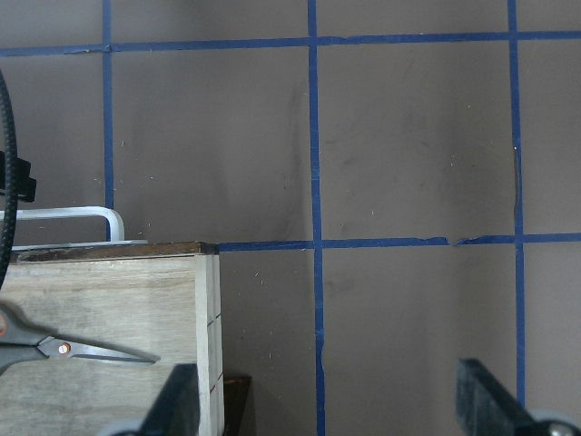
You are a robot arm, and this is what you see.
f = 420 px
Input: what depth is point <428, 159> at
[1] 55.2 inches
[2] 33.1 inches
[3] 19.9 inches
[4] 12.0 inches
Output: 3
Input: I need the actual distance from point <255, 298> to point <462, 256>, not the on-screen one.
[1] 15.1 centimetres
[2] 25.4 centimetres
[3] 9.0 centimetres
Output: 2
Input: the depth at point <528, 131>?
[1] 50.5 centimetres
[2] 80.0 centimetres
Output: 1
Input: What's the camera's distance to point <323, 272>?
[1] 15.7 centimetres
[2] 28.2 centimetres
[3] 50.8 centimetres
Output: 3
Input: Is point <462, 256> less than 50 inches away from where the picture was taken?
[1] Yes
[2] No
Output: 1
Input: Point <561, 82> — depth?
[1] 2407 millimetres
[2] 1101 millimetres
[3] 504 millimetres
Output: 3
